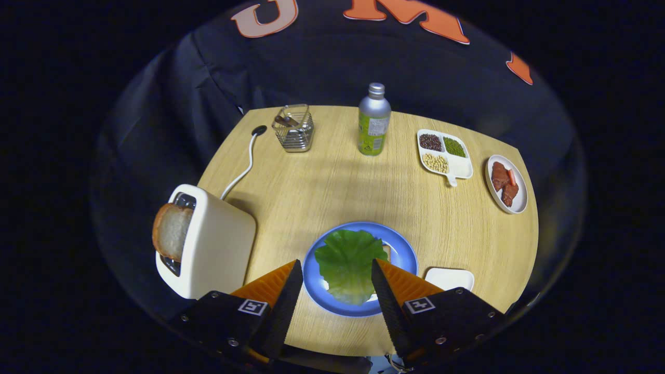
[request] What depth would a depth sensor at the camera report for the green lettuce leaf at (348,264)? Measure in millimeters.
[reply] The distance from the camera to the green lettuce leaf at (348,264) is 271 mm.
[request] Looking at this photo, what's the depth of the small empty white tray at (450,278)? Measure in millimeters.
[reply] The camera sees the small empty white tray at (450,278) at a depth of 249 mm.
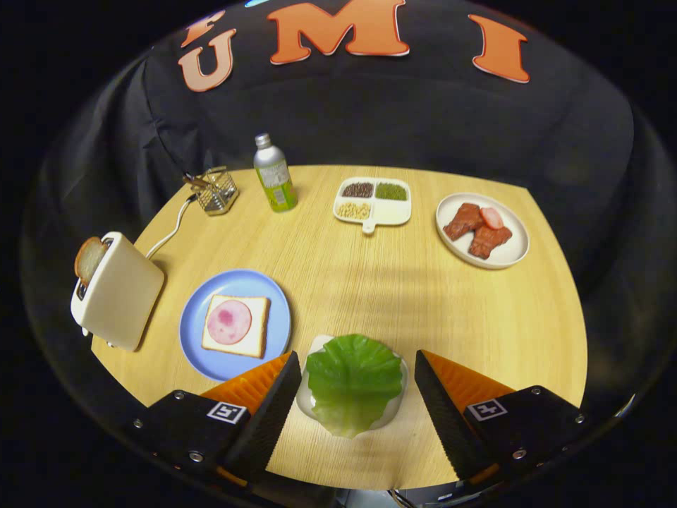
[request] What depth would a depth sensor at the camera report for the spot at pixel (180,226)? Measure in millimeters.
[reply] The distance from the camera to the spot at pixel (180,226) is 545 mm.
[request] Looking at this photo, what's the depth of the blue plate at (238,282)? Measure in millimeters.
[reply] The camera sees the blue plate at (238,282) at a depth of 369 mm.
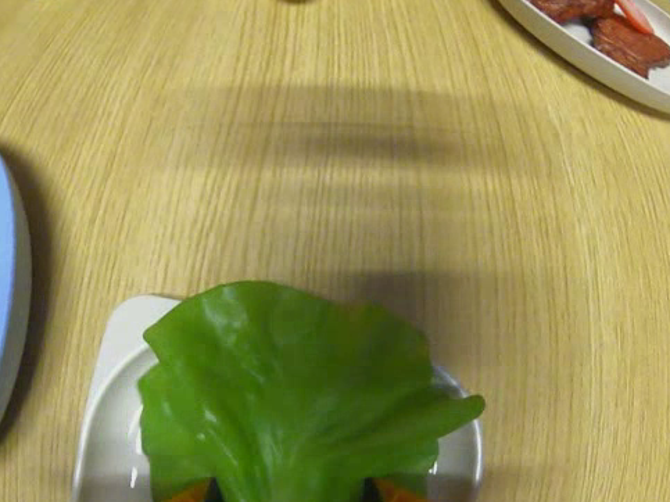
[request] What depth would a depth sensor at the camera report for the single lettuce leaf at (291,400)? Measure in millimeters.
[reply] The distance from the camera to the single lettuce leaf at (291,400) is 133 mm.
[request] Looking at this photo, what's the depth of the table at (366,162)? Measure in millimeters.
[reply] The camera sees the table at (366,162) at a depth of 195 mm.
